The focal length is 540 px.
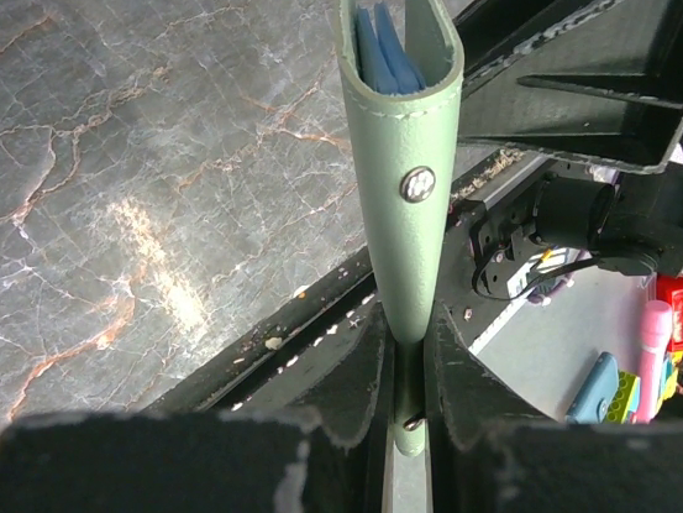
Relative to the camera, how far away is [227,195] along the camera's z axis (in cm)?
28.8

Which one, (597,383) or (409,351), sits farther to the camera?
(597,383)

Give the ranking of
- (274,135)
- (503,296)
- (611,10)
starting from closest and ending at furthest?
(611,10)
(274,135)
(503,296)

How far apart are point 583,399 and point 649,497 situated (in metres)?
0.674

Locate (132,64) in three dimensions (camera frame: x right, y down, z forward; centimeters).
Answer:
(-9.0, -8.3, 24.6)

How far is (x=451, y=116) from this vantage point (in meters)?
0.085

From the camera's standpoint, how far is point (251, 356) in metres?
0.323

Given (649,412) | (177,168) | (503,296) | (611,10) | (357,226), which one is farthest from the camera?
(649,412)

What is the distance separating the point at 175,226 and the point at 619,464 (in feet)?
0.863

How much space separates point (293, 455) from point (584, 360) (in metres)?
0.686

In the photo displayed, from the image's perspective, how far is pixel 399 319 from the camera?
0.111 metres

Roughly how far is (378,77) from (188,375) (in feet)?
0.794

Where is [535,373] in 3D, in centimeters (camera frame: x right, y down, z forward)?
(20.8, 12.7, 55.4)

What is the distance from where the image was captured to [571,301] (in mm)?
577

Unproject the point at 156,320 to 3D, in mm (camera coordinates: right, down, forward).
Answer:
(-89, 31, 278)

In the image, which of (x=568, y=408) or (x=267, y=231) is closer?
(x=267, y=231)

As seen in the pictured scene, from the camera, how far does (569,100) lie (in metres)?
0.157

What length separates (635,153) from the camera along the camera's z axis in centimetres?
16.0

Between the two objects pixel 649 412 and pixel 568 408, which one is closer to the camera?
pixel 568 408

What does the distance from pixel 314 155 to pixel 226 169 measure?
0.182 ft

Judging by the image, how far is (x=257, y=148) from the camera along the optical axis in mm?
292

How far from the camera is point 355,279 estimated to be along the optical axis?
14.30 inches

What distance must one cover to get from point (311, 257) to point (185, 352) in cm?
8.9
